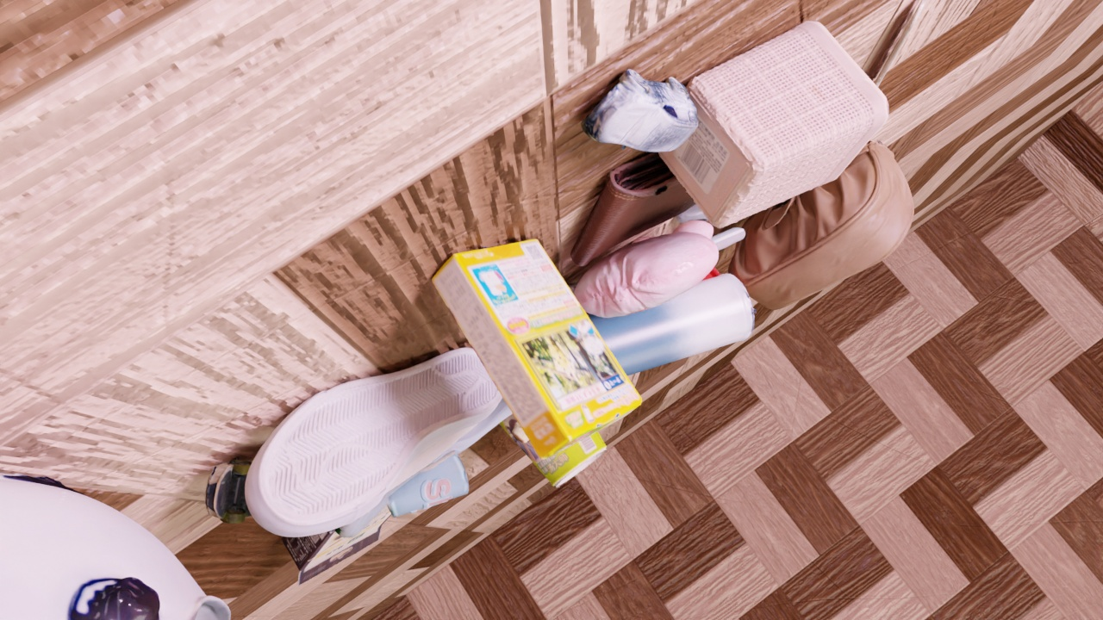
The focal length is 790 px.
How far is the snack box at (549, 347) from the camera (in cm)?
52.1
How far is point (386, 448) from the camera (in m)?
0.560
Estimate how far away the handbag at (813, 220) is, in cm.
83.7
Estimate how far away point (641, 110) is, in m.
0.447
